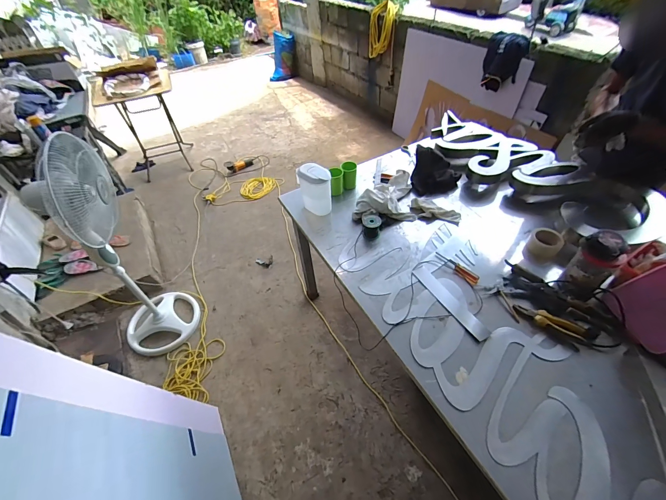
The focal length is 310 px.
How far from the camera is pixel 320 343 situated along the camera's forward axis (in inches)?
68.16

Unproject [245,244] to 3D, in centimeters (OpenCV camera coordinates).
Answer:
(-66.1, -4.2, 229.6)

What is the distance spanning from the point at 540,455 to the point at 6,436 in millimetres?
1175

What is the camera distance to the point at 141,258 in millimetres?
2171

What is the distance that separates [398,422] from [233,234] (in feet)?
5.650

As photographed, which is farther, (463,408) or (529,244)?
(529,244)

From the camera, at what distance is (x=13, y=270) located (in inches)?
46.27

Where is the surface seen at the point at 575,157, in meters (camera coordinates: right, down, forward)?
(1.134, -0.432, 1.429)

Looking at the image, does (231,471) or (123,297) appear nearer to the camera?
(231,471)

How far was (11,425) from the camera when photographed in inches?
26.29

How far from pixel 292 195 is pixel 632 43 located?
1406 millimetres

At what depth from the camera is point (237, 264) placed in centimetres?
218.4

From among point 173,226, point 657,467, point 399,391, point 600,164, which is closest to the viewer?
point 657,467

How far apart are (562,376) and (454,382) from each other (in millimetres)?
288

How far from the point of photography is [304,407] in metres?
1.517

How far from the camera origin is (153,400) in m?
1.169

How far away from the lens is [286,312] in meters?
1.911

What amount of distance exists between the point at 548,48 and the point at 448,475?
2.414 metres

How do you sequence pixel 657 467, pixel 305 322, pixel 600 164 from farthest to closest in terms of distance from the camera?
pixel 305 322 → pixel 600 164 → pixel 657 467

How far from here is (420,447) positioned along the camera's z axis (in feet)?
4.470

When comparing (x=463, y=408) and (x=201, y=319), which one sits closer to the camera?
(x=463, y=408)

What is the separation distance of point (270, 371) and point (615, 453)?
1396 mm

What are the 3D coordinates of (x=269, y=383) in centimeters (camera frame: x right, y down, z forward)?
(-33.5, 70.6, 161.3)
